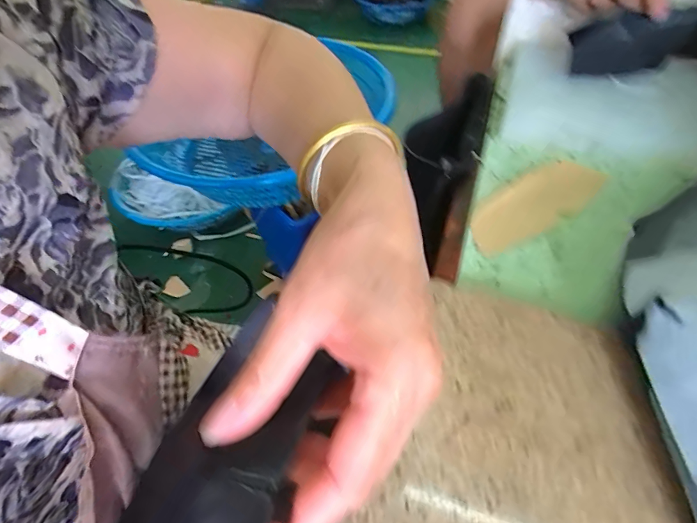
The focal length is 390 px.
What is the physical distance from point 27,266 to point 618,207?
422mm

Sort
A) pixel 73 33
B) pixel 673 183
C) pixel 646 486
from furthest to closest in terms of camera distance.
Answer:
pixel 673 183 → pixel 646 486 → pixel 73 33

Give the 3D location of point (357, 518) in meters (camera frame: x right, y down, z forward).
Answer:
(0.005, 0.132, 0.199)

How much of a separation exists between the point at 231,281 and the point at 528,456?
117.4cm

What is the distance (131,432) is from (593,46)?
57.5cm

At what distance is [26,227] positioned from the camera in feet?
0.537

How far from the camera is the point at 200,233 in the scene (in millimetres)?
1290

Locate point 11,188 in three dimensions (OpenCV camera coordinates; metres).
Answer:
(-0.134, -0.029, 0.155)

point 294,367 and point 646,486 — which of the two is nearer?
point 294,367

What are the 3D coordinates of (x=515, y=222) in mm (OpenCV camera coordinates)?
(152, -36, 354)

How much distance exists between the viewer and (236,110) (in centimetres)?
27.7

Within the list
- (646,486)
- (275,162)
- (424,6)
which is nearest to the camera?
(646,486)

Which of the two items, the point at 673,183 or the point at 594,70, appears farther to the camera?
the point at 594,70

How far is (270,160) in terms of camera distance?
0.834 m

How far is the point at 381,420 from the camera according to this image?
0.390 feet

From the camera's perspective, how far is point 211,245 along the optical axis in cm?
130.0

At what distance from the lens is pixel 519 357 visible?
24.8 centimetres

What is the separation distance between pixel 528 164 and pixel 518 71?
0.563ft

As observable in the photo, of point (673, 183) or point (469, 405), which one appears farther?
point (673, 183)

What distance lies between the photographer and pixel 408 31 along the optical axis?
210.8 cm

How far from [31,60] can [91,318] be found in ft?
0.389

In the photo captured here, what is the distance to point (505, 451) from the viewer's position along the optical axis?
0.710 feet
